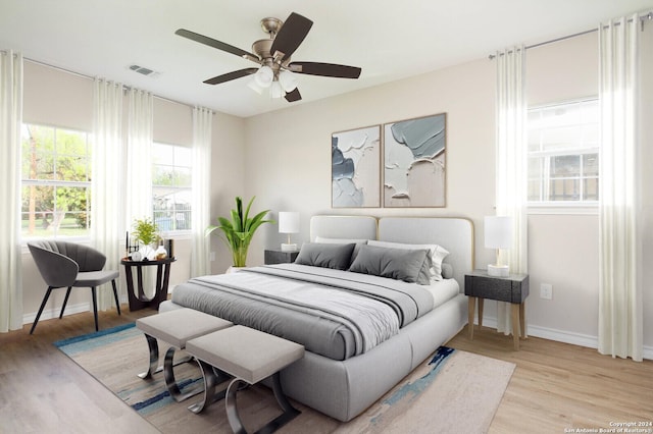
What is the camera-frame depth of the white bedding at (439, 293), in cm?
327.3
